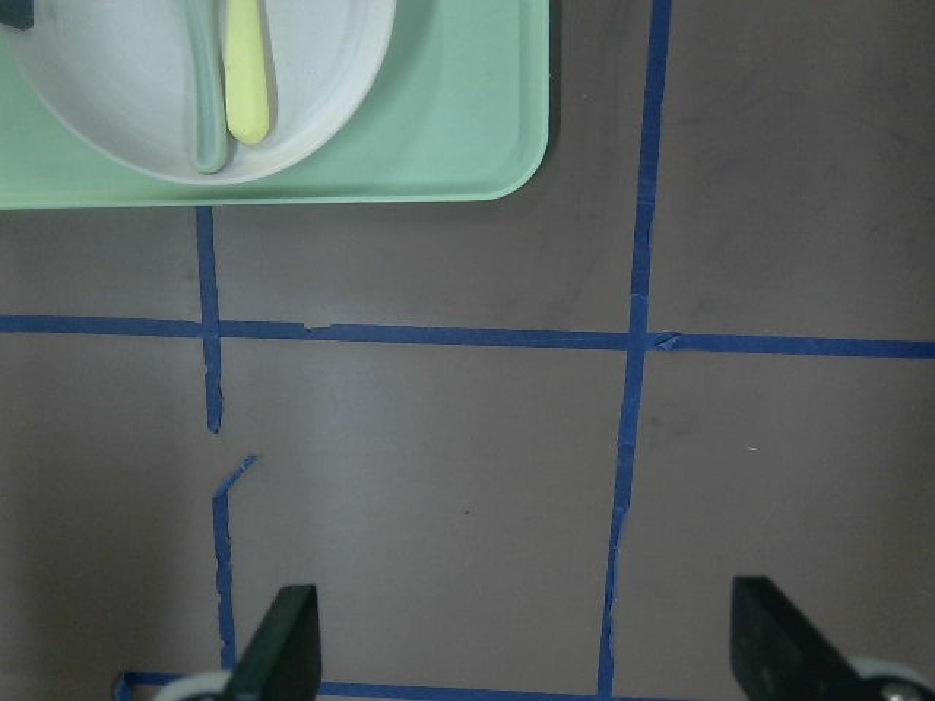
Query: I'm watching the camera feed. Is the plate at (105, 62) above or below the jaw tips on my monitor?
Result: above
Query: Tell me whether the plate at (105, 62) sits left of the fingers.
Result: yes
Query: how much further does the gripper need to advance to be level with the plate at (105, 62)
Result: 21.4 centimeters
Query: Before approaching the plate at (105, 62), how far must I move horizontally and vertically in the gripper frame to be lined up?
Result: left by 20.6 centimeters, then up by 19.0 centimeters
